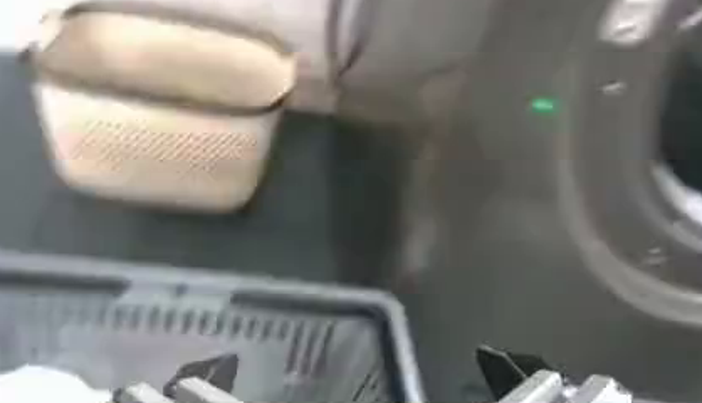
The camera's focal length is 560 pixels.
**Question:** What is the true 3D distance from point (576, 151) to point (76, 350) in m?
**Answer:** 0.496

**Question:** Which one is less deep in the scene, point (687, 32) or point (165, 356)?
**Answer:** point (687, 32)

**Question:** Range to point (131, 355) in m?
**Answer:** 0.550

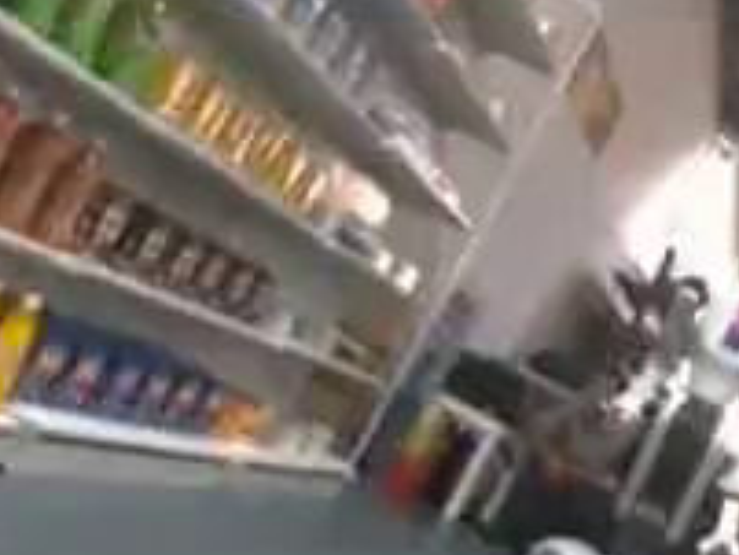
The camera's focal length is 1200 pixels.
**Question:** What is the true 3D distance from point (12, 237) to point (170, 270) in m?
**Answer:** 0.870

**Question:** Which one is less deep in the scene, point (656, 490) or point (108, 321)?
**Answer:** point (108, 321)

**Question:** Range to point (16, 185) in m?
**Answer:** 2.592

